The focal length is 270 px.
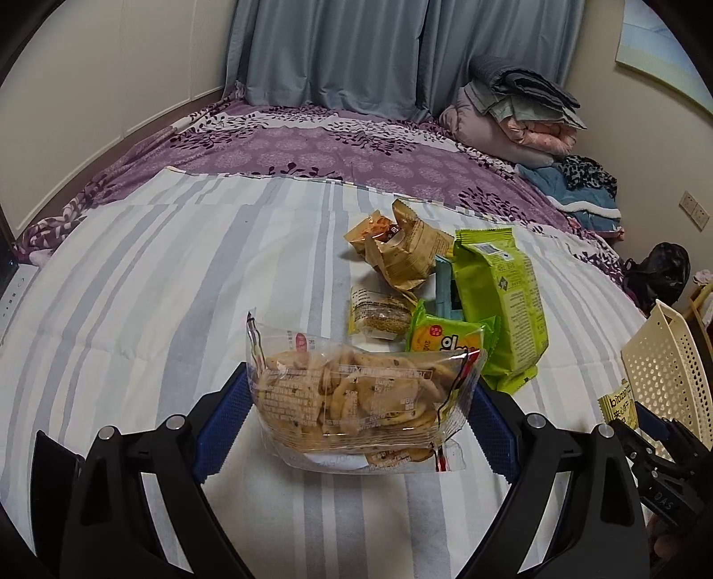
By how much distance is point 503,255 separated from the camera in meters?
0.206

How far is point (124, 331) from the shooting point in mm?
192

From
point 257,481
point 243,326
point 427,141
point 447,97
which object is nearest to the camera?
point 257,481

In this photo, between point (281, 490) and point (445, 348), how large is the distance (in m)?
0.155

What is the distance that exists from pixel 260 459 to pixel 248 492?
27 millimetres

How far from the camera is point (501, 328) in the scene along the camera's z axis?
19.2 centimetres

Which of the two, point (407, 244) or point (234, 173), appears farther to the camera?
point (234, 173)

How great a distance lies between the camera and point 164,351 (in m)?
0.189

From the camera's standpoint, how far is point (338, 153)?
28.48 inches

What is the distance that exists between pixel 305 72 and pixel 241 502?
4.794 ft

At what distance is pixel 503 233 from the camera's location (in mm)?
234

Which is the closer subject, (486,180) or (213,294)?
(213,294)

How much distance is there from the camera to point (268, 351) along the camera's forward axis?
102 millimetres

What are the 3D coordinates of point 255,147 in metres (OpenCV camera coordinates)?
(-0.285, -0.420, 0.682)

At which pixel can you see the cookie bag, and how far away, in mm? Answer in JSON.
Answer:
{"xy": [357, 401], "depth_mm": 95}

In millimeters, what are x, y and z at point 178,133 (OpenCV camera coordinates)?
(-615, -556, 698)

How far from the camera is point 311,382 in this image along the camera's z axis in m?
0.096

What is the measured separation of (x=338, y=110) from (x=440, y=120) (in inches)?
22.10
